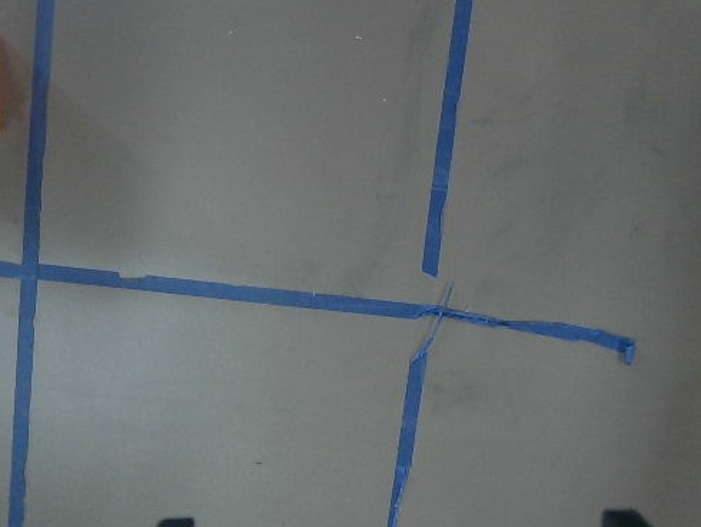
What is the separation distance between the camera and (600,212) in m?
0.41

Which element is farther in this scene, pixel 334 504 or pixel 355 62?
pixel 334 504

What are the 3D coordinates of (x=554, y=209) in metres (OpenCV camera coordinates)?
(0.125, -0.033, 0.410)

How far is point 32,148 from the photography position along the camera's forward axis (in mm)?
399

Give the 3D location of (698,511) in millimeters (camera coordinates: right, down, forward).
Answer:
(229, 163, 432)

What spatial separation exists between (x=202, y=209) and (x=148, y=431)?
145 millimetres

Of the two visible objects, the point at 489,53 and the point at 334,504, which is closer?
the point at 489,53

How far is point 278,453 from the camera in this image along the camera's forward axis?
0.42 m

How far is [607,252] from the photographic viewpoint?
1.356ft

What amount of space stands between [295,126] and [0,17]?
183mm

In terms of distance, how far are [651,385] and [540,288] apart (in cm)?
9.7

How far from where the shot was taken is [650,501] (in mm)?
430

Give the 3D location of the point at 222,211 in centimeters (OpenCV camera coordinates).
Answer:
(-7.8, -3.2, 40.5)

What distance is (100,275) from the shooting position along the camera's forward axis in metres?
0.41

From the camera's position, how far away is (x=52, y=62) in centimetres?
39.5

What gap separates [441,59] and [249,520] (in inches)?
12.30

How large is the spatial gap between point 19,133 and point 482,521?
37.8 centimetres

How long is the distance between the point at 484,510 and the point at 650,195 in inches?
8.86

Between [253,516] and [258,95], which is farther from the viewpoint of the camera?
[253,516]

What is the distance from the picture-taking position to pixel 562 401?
0.42m

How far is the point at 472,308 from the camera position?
415 millimetres
